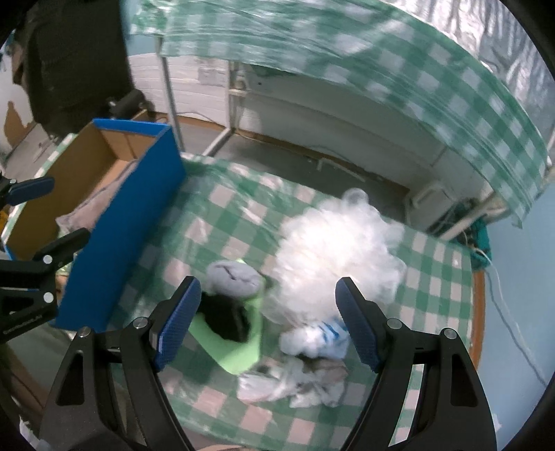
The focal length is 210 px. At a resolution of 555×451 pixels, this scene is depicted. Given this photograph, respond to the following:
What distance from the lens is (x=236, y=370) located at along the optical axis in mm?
222

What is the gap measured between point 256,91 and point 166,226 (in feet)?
2.38

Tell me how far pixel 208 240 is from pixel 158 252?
0.08 metres

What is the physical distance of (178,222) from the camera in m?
0.30

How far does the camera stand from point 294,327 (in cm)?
25.7

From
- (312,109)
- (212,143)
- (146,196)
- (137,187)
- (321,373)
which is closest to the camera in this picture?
(321,373)

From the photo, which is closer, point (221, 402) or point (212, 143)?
point (221, 402)

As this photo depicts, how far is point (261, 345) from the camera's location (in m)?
0.25

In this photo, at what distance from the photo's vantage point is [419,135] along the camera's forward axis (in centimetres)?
60.8

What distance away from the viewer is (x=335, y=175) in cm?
90.6

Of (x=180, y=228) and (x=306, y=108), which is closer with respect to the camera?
(x=180, y=228)

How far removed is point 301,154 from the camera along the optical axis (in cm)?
94.7

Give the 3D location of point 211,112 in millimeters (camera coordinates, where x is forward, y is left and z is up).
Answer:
(927, 284, 556)

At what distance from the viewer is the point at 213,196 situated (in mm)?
332

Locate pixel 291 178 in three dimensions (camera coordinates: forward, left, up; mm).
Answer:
(880, -94, 194)

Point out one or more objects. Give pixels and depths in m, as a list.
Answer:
- light grey rolled sock (232, 278): 0.248 m
- lime green cloth (236, 354): 0.234 m
- crumpled white cloth (298, 382): 0.193 m
- white-and-blue sock (323, 338): 0.223 m
- black sock (225, 317): 0.221 m
- white fluffy puff (333, 243): 0.209 m

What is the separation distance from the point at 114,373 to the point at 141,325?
0.25 meters

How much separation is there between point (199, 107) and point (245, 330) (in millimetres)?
1043
